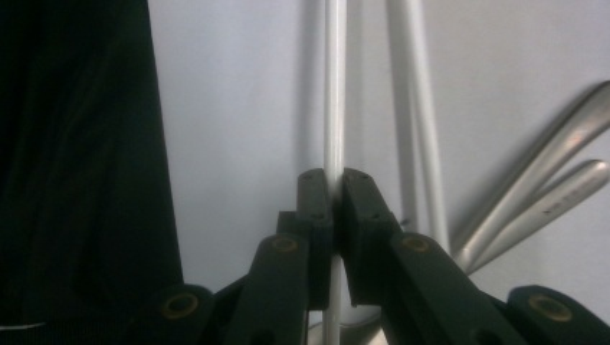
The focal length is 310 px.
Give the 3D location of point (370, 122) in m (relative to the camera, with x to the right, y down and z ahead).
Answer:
(0.027, -0.021, 0.130)

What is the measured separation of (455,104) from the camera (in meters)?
0.14

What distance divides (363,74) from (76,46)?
14.5cm

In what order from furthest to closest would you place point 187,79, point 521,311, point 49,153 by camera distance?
1. point 49,153
2. point 187,79
3. point 521,311

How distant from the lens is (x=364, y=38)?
5.09 inches

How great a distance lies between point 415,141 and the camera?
0.436 feet

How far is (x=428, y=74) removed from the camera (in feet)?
0.44

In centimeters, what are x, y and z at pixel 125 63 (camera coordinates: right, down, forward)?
(-8.9, -5.4, 15.5)

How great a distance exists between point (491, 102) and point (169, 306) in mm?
145

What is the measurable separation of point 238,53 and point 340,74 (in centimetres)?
4.1

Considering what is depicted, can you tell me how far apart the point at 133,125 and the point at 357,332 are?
0.14m

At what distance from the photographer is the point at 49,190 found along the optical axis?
0.15 metres

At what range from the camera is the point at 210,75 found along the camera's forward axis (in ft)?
0.40

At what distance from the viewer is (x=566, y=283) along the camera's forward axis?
143 mm

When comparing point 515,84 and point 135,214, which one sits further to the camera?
point 135,214

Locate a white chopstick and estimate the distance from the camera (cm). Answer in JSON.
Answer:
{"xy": [334, 101], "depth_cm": 12.1}

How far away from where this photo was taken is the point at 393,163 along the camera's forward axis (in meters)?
0.13

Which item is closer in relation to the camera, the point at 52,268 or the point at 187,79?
the point at 187,79
